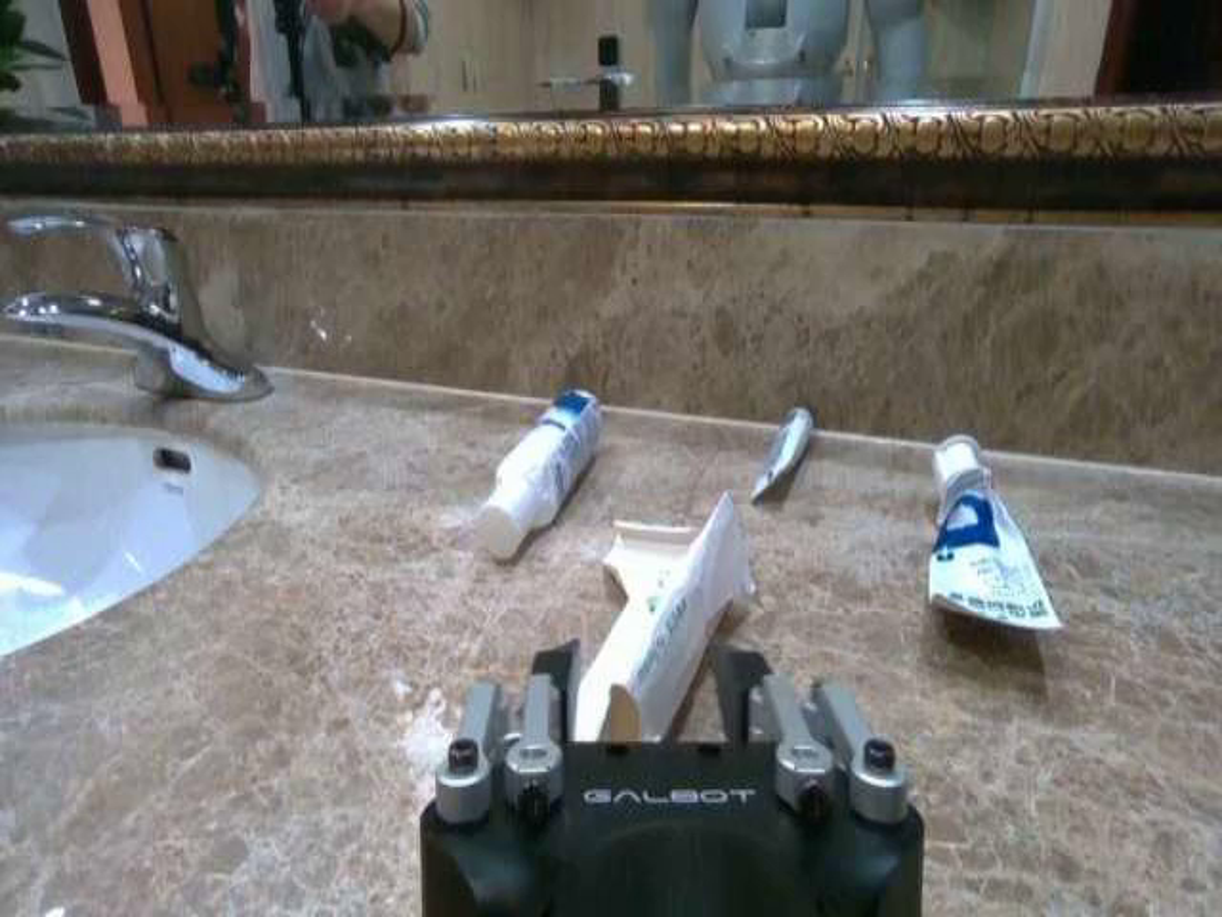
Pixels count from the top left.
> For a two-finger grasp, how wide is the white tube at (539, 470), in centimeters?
4.4 cm
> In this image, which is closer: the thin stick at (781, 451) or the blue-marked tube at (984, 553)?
the blue-marked tube
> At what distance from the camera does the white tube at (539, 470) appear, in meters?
0.363 m
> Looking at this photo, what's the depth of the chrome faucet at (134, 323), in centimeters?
53.2 cm
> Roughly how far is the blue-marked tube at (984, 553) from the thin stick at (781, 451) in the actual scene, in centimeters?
12.7 cm
